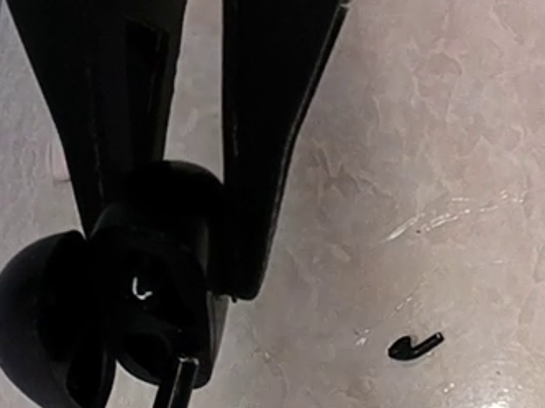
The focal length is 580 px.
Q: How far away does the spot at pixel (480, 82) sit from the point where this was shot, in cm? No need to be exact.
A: around 33 cm
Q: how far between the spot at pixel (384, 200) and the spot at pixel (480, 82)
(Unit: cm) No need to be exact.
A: around 9 cm
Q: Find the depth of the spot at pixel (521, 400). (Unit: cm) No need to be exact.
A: around 28 cm
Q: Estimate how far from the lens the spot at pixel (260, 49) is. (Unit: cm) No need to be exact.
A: around 9 cm
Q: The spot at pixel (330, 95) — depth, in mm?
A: around 387 mm
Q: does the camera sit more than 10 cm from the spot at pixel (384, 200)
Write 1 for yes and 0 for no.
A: 1
